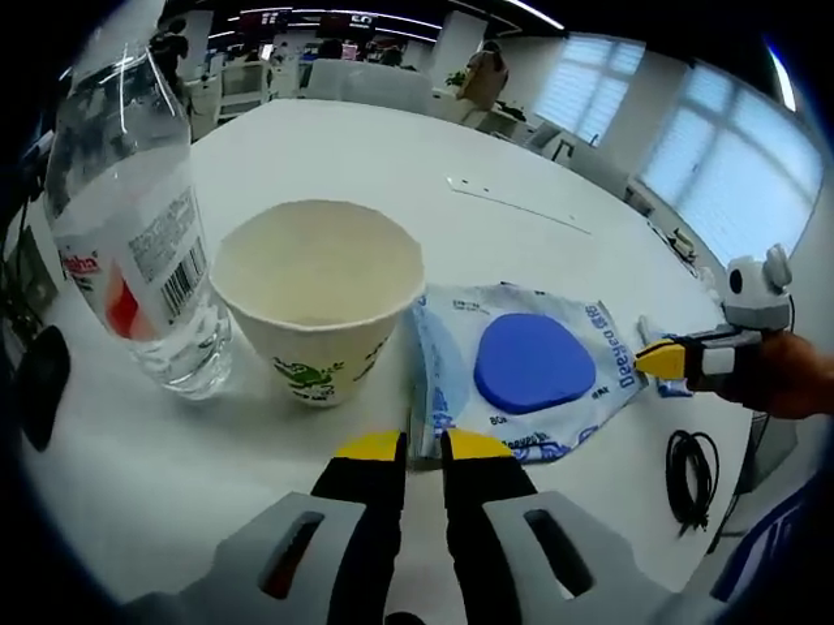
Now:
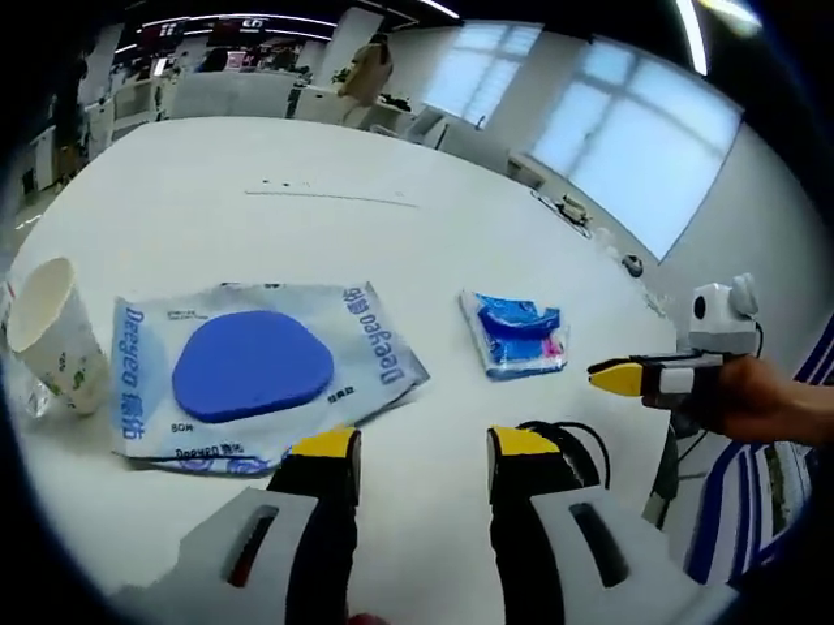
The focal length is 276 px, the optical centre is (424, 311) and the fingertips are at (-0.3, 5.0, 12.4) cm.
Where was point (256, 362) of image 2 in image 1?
[547, 361]
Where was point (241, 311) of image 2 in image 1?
[521, 313]
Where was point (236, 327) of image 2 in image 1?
[521, 328]
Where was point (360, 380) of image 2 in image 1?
[609, 383]
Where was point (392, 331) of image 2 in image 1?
[626, 346]
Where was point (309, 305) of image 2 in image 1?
[567, 315]
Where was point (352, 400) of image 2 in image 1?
[607, 398]
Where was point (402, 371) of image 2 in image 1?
[633, 379]
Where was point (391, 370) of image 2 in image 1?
[626, 377]
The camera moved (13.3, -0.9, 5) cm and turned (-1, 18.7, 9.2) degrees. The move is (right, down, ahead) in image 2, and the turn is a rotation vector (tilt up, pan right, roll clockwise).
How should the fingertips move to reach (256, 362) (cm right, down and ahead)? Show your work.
Same point in image 1: (547, 361)
Lens distortion: too large to triangulate
Depth by eye ≈ 14.5 cm
Right of the camera ≈ -10.4 cm
Down from the camera ≈ 3.2 cm
Offset = (right, down, depth) − fingertips = (-10.4, 3.2, 14.5) − (-0.3, 5.0, 12.4) = (-10.1, -1.8, 2.1) cm
Is that point where the fingertips would close? no
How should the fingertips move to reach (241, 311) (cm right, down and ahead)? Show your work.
Same point in image 1: (521, 313)
Lens distortion: too large to triangulate
Depth by eye ≈ 16.3 cm
Right of the camera ≈ -12.9 cm
Down from the camera ≈ 0.1 cm
Offset = (right, down, depth) − fingertips = (-12.9, 0.1, 16.3) − (-0.3, 5.0, 12.4) = (-12.6, -4.9, 3.9) cm
Is that point where the fingertips would close? no
